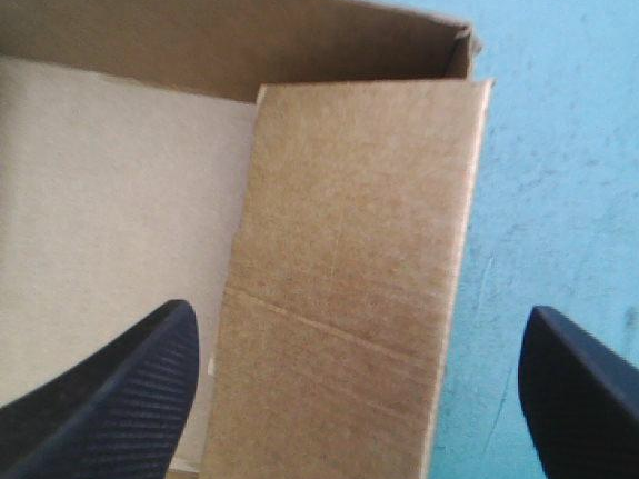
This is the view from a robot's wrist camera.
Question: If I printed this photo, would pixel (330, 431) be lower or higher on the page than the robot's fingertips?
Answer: lower

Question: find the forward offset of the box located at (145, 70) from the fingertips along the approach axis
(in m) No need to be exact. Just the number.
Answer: 0.15

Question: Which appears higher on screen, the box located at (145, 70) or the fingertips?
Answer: the box located at (145, 70)

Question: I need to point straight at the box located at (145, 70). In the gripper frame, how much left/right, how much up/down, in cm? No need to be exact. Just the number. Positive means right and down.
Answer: (-10, -4)

